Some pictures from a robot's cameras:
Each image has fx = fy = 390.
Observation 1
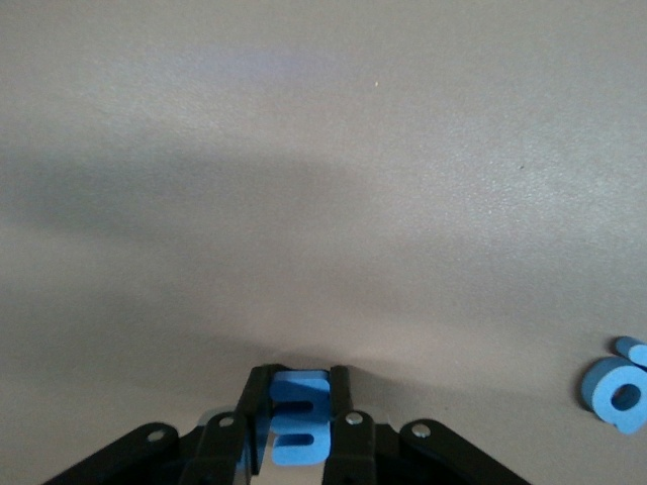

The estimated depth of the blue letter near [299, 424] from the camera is one hundred fifty-three millimetres.
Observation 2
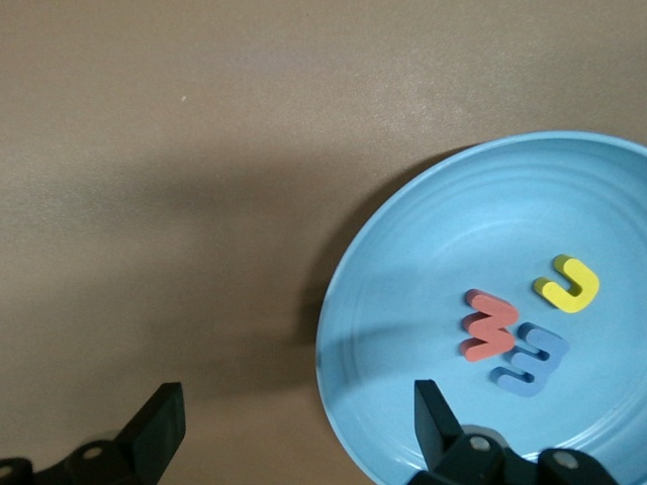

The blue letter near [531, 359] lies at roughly one hundred ninety-five millimetres from the camera.
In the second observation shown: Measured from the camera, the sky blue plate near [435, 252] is one hundred eighty-six millimetres away.
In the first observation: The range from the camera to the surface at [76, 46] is one hundred forty-five millimetres.
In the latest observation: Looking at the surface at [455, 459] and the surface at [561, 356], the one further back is the surface at [561, 356].
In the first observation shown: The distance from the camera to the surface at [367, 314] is one hundred fifty-four millimetres.
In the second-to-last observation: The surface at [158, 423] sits one hundred twelve millimetres from the camera.
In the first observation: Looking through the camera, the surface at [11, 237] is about one hundred fifty-seven millimetres away.
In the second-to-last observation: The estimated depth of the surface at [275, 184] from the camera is one hundred forty-nine millimetres.
